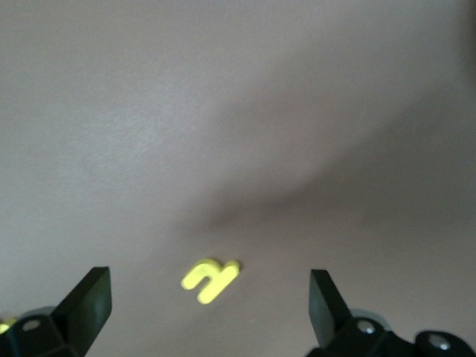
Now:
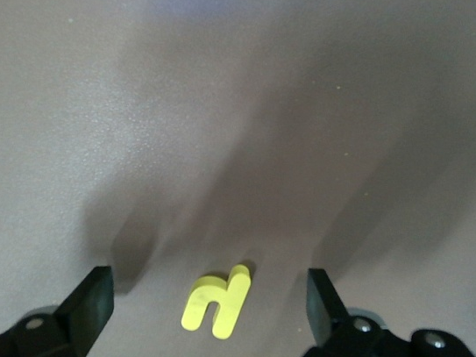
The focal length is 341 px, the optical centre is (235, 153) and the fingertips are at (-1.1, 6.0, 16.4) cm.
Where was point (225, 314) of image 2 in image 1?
[214, 286]
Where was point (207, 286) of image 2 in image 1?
[206, 264]
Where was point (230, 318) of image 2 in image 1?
[216, 289]
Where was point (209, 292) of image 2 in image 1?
[207, 269]
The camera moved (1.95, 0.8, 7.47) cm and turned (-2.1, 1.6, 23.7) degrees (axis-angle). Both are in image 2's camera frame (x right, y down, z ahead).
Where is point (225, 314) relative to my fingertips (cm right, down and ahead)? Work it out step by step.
Match in image 1: (214, 286)
Lens distortion: small
Corrected for the turn = (214, 286) rotated by (2.1, -1.6, -23.7) degrees = (257, 271)
Parallax in y = 271 − 314 = -43 px
Pixels from centre = 271 − 153 = 118 px
Depth = (focal length × move down − pixels from centre × move ahead) ÷ parallax = (341 × 0.8 − 118 × 7.47) ÷ (-43) = (272.8 − 881.46) ÷ (-43) = -608.66 ÷ (-43) = 14.2 cm
Right of the camera = (x − centre x) × depth ÷ focal length = (225 − 235) × 14.2 ÷ 341 = -0.4 cm
Down from the camera = (y − centre y) × depth ÷ focal length = (314 − 153) × 14.2 ÷ 341 = 6.7 cm
Offset = (right, down, depth) − fingertips = (-0.4, 6.7, 14.2) − (-1.1, 6.0, 16.4) = (0.7, 0.7, -2.2) cm
Would closing now pinch that exact spot? yes
